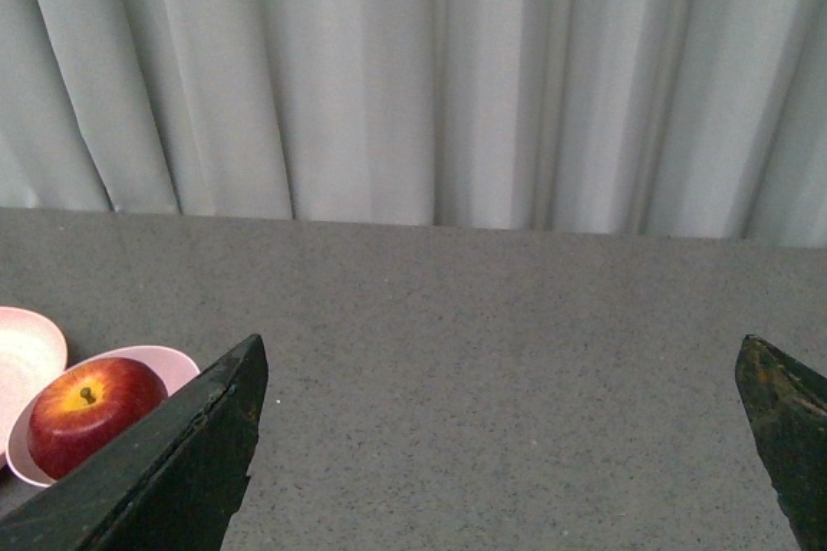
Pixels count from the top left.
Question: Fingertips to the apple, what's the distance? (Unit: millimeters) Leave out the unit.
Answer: 350

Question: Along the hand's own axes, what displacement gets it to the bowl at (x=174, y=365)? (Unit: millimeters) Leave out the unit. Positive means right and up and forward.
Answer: -218, -248, 249

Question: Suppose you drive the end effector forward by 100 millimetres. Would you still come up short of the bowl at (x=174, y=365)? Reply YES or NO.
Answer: YES

